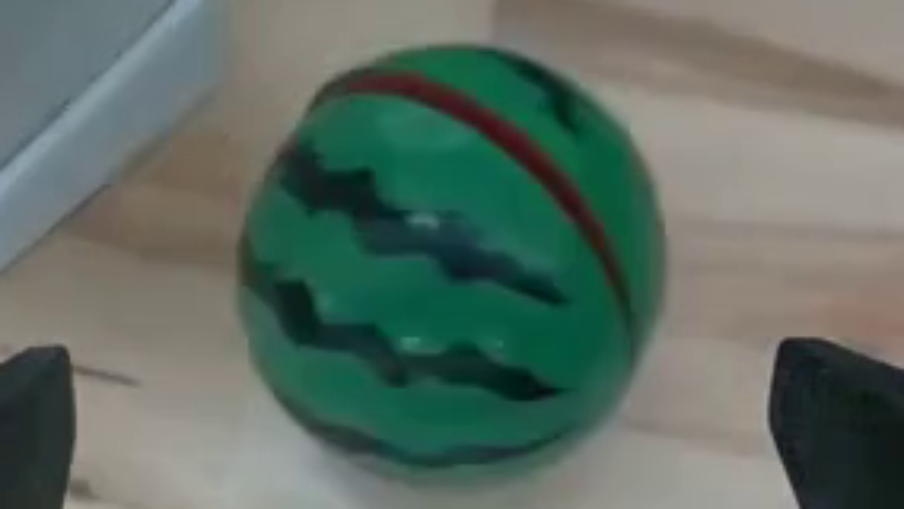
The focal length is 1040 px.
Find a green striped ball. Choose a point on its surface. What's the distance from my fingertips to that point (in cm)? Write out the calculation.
Where the fingertips would meet: pixel (430, 380), depth ~ 10.9 cm
Green striped ball: pixel (444, 300), depth ~ 13.4 cm
Forward = object depth - fingertip depth = 13.4 - 10.9 = 2.5 cm
Right of the fingertips ~ 0.4 cm
Down from the fingertips ~ -0.6 cm
Distance = sqrt(forward**2 + right**2 + down**2) = sqrt(2.5**2 + 0.4**2 + (-0.6)**2) = 2.6 cm
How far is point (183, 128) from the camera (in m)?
0.205
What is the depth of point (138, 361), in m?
0.188
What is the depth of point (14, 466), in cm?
8.9
